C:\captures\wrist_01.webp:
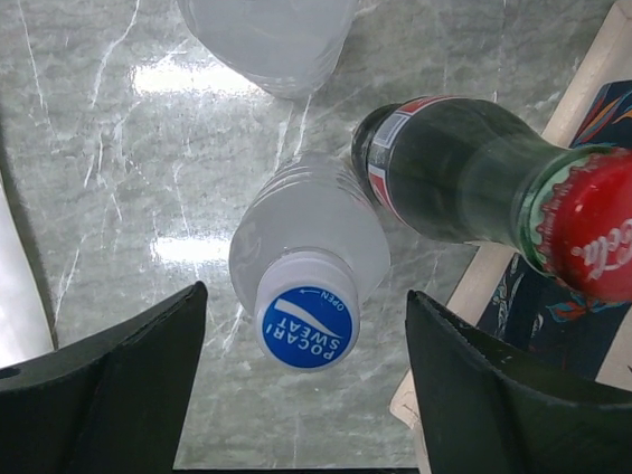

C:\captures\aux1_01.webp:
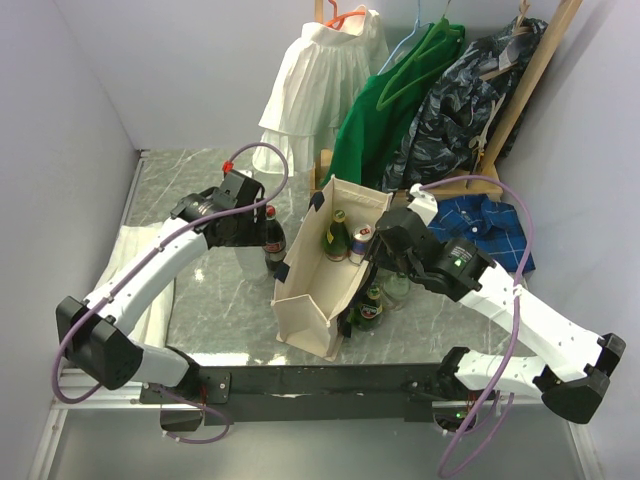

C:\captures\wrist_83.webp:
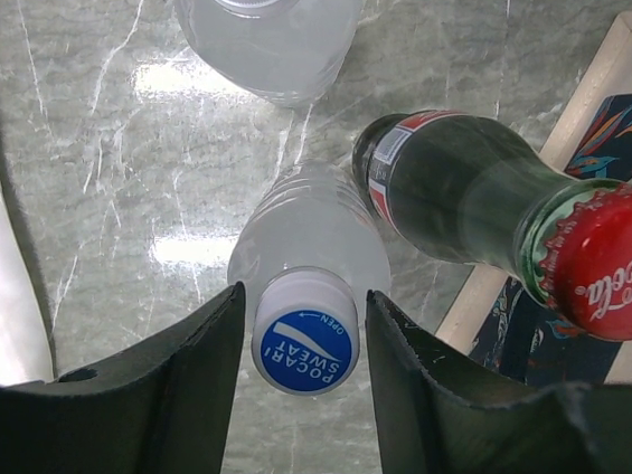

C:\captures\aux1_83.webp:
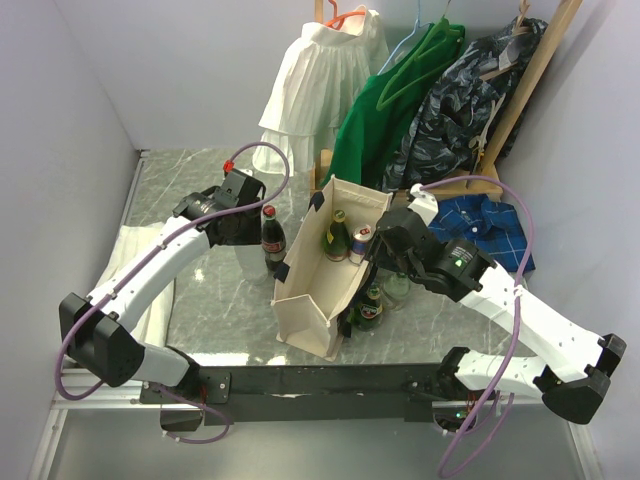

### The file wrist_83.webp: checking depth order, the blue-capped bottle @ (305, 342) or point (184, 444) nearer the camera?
point (184, 444)

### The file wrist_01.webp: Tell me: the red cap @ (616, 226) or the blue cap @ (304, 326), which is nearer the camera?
the red cap

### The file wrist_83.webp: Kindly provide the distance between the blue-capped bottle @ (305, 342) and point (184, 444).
4.0 cm

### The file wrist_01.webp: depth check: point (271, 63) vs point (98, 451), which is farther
point (271, 63)

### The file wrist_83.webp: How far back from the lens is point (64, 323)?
34.2 cm

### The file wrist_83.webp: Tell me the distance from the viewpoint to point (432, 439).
6.0 cm

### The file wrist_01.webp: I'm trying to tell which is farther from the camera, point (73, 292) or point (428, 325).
point (73, 292)

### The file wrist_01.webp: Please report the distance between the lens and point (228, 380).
35.9 cm

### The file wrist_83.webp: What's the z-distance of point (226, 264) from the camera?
32.9 cm

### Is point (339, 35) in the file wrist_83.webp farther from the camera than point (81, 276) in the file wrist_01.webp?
no

